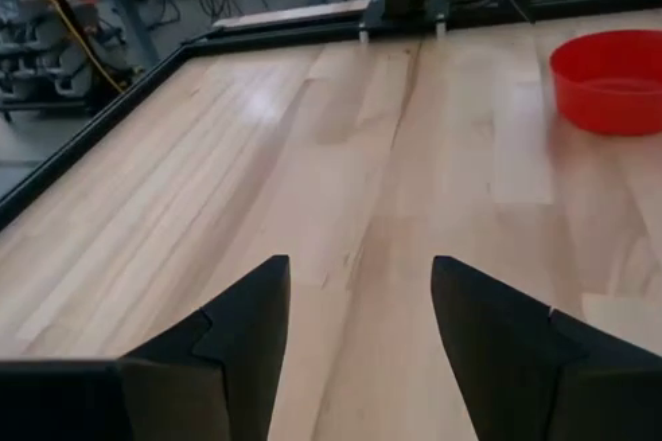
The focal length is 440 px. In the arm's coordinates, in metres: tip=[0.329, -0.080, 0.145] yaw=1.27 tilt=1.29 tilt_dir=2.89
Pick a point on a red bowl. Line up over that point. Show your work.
Red bowl: at (634, 79)
Going straight down, the gripper lands: below the image
Error right in the image ≈ 0.268 m
Error up in the image ≈ 0.323 m
Image right, in the arm's axes = (cos(yaw), sin(yaw)) = (cos(1.27), sin(1.27)) = (0.296, 0.955)
Image up, in the arm's axes = (-sin(yaw), cos(yaw)) = (-0.955, 0.296)
Move = error right × image right + error up × image up = 0.268 × (0.296, 0.955) + 0.323 × (-0.955, 0.296) = (-0.229, 0.352) m
New position = tip + move = (0.329, -0.080) + (-0.229, 0.352) = (0.100, 0.272) m
Distance to move = √((-0.229)² + 0.352²) = 0.420 m
Lined up before the move (within 0.02 m)? 0.420 ≥ 0.02, so no
